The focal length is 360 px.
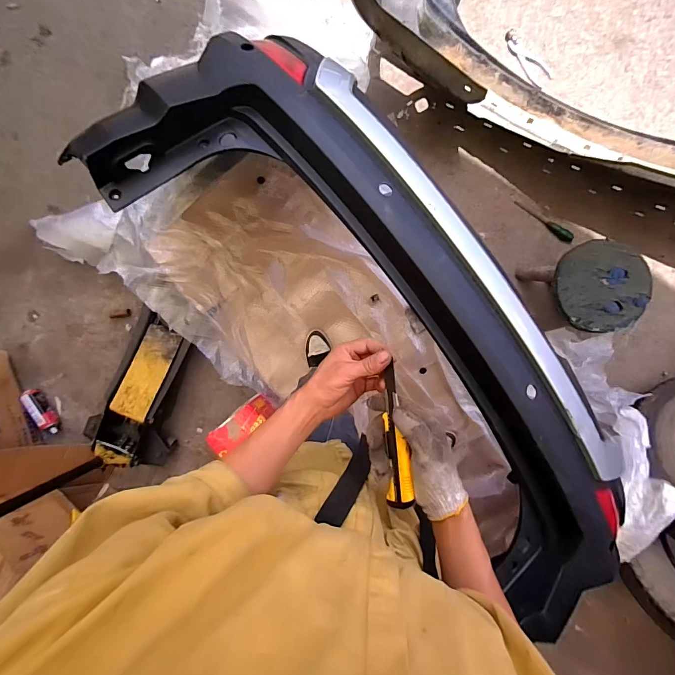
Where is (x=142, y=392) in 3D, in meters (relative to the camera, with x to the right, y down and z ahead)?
(-0.739, 0.208, 1.368)

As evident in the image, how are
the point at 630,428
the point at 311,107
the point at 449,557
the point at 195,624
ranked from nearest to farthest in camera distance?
the point at 195,624, the point at 449,557, the point at 311,107, the point at 630,428

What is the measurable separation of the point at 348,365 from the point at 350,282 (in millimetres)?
928

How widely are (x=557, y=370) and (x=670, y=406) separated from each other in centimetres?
79.9

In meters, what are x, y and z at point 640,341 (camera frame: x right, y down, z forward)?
(1.111, 0.015, 1.305)

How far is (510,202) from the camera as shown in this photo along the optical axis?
133.3cm

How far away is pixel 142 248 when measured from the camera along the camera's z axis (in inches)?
55.95

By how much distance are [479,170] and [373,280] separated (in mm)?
570

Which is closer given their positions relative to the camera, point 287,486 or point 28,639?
point 28,639

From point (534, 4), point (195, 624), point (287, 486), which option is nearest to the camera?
point (195, 624)

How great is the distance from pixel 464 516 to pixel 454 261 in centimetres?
45.3

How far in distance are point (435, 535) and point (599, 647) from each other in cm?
152.9

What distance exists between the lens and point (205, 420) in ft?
4.901

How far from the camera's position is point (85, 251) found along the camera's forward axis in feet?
4.720

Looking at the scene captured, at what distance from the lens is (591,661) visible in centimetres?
133.7

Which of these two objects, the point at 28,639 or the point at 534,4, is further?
the point at 534,4

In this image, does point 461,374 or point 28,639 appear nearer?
point 28,639

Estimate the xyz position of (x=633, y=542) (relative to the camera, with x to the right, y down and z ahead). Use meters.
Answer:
(0.856, 0.592, 1.035)

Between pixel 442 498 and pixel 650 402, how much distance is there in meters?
1.221

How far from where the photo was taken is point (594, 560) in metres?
0.776

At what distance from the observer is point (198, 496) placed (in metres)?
0.371

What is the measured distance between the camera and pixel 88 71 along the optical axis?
137.8cm

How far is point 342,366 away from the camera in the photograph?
0.447 meters
